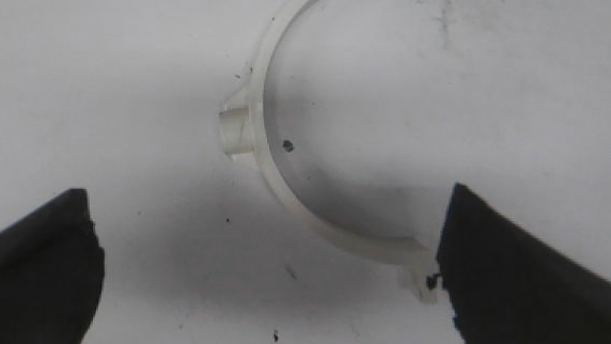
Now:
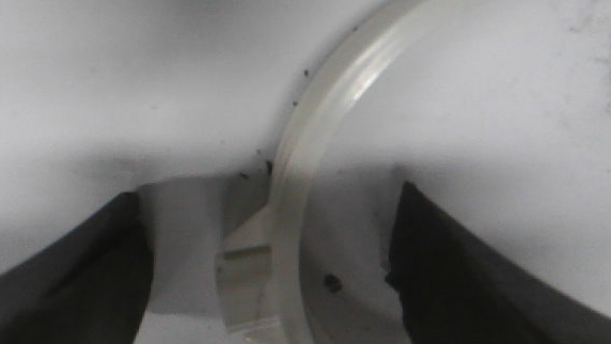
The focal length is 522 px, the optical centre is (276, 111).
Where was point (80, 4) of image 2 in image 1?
out of view
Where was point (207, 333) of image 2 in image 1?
[214, 170]
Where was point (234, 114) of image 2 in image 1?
[233, 41]
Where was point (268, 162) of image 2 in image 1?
[251, 68]
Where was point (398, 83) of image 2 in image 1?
[323, 28]
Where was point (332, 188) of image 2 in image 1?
[287, 86]
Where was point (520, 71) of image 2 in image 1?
[391, 23]
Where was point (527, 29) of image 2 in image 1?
[393, 1]
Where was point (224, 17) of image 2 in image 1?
out of view
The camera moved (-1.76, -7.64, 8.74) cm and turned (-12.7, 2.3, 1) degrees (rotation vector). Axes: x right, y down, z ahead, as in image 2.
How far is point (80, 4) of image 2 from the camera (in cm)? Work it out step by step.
Match in image 1: out of view, so can't triangulate
Depth ≈ 11.1 cm
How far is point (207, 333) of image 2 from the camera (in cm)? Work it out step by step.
Match in image 1: (214, 170)
Lens distortion: small
With the camera's turn undone = (214, 170) rotated by (12.7, -2.3, -1) degrees = (193, 55)
Shift in y = 55 − 333 = -278 px
Pixels from centre = 55 − 111 = -56 px
Depth = (focal length × move down − pixels from centre × move ahead) / shift = (522 × (-7.64) − (-56) × 8.74) / (-278) = (-3988.08 − (-489.44)) / (-278) = -3498.64 / (-278) = 12.6 cm
